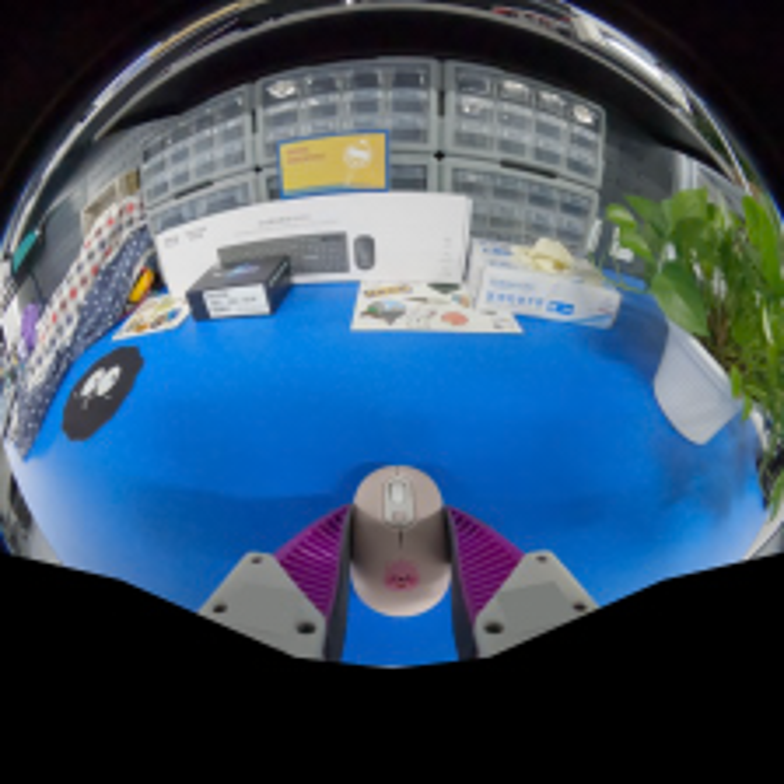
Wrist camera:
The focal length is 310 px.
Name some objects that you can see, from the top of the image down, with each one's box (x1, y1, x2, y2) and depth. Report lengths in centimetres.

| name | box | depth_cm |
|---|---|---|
| yellow card | [280, 130, 388, 200] | 31.7 |
| clear plastic drawer cabinet | [441, 158, 598, 256] | 40.3 |
| clear plastic drawer cabinet | [147, 172, 259, 234] | 38.5 |
| white keyboard box | [154, 192, 472, 298] | 39.2 |
| blue white glove box | [469, 242, 620, 329] | 35.7 |
| small black box | [186, 256, 290, 322] | 35.6 |
| sticker sheet | [350, 280, 525, 332] | 39.4 |
| sticker sheet | [112, 294, 189, 340] | 43.0 |

